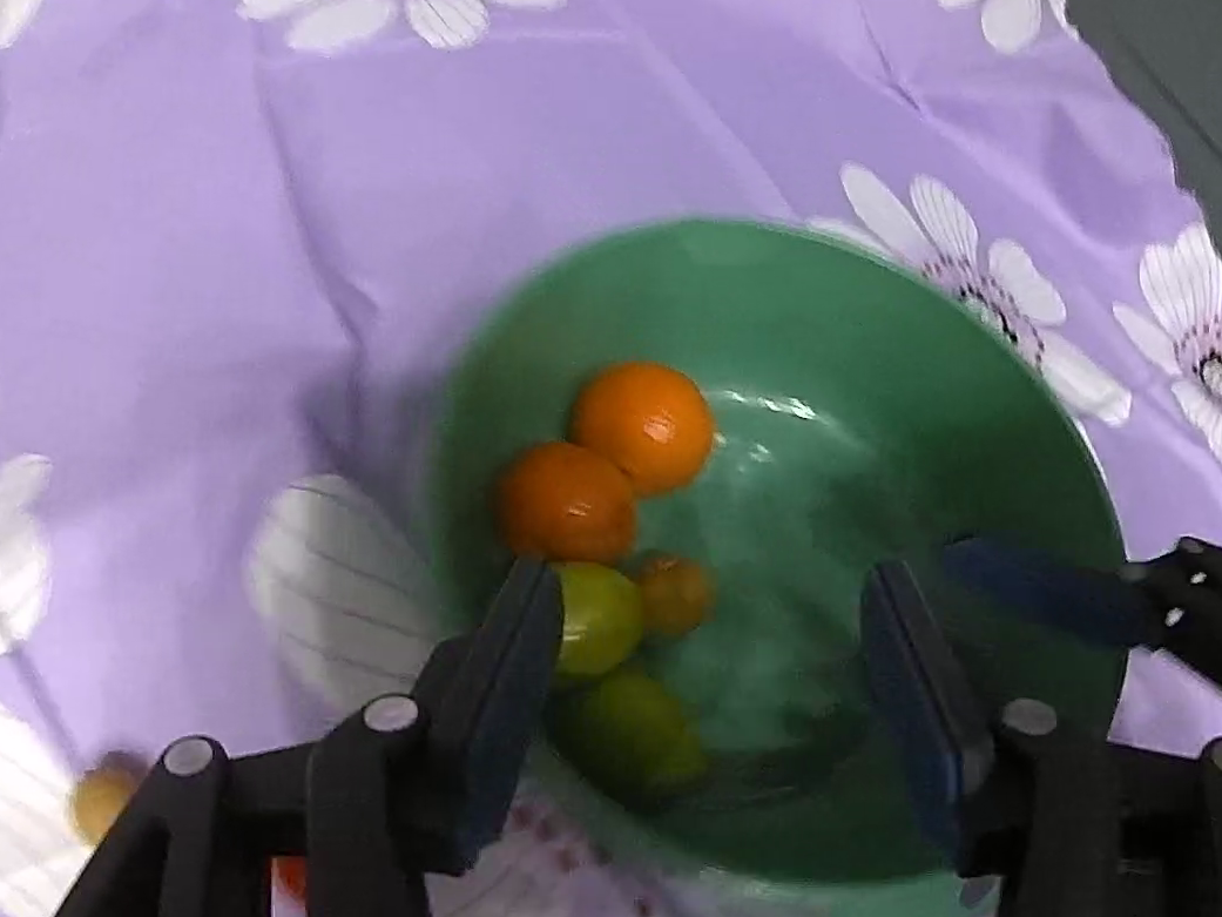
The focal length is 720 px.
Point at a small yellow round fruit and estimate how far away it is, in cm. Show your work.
Pixel: (675, 590)
Endpoints: (670, 555), (684, 634)
Apparent size = √((684 - 670)² + (634 - 555)²) = 80 px
Real size ≈ 2.5 cm
Distance from the camera = focal length · real size / apparent size = 720 · 2.5 / 80 = 22.5 cm
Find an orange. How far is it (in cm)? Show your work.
Pixel: (636, 415)
Endpoints: (594, 378), (701, 467)
Apparent size = √((701 - 594)² + (467 - 378)²) = 139 px
Real size ≈ 4.5 cm
Distance from the camera = focal length · real size / apparent size = 720 · 4.5 / 139 = 23.3 cm
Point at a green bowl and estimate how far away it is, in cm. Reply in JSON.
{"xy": [884, 425], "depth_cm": 28.0}
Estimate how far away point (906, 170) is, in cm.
49.3
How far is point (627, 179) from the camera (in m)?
0.35
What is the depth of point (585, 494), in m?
0.20
